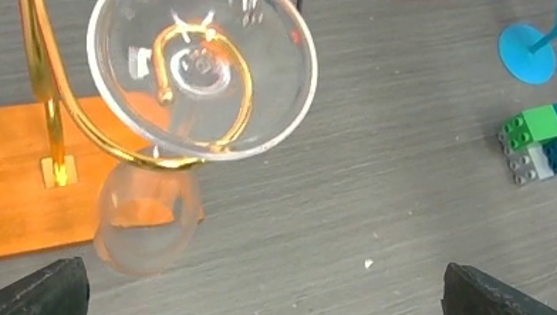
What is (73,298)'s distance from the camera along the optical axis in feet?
0.45

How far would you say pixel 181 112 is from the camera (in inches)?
7.09

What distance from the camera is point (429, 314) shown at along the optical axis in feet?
1.83

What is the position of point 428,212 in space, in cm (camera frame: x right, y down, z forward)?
(14.6, 5.4, 59.6)

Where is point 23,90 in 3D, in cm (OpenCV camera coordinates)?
(-21.6, -5.6, 52.1)

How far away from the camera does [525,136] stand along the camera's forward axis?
0.60 metres

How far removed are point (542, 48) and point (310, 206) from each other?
0.35 m

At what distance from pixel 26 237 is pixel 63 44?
180 mm

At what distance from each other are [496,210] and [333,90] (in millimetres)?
206

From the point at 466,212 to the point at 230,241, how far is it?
9.55 inches

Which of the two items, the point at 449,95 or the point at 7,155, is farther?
the point at 449,95

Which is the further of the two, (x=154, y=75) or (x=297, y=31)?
(x=297, y=31)

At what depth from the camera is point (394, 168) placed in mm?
602

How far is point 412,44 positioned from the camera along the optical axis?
0.66m

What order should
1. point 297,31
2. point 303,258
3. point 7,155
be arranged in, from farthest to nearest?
point 303,258 → point 7,155 → point 297,31

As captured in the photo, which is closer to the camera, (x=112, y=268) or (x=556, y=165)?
(x=112, y=268)

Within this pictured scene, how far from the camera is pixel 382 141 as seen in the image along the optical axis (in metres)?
0.61

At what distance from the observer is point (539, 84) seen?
69.3cm

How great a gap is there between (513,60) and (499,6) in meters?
0.07

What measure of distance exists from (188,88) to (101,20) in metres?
0.03

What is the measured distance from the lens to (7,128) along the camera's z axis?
0.49 m

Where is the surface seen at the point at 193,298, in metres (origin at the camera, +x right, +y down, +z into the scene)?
(-0.070, 0.118, 0.503)

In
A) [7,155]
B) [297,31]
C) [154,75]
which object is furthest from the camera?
[7,155]
